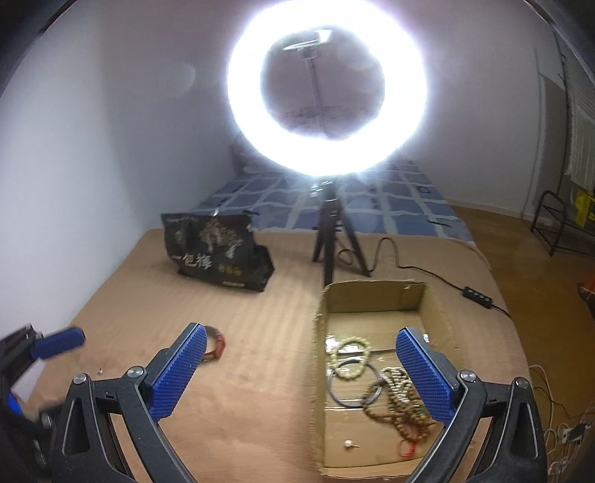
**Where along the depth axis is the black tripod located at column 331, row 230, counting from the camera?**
35.2 cm

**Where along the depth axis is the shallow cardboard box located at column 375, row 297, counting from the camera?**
34.1 cm

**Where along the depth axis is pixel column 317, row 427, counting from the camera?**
18.1 cm

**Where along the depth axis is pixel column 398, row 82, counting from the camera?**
18.5 cm

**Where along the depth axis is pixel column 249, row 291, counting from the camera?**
42.7 cm

